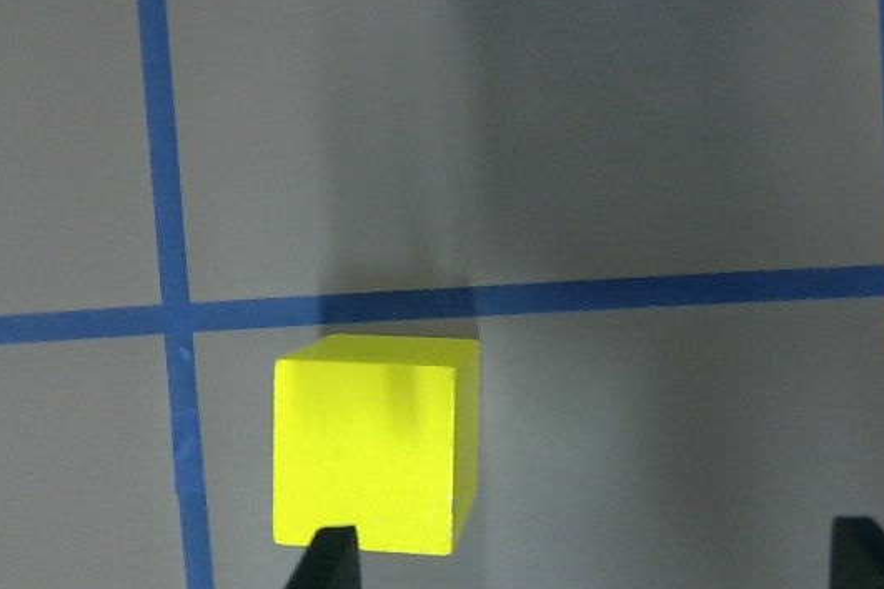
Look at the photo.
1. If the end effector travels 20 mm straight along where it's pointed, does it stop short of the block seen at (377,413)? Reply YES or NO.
YES
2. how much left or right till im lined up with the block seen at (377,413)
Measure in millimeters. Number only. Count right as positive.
-54
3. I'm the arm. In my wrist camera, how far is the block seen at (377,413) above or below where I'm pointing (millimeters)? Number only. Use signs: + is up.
+12
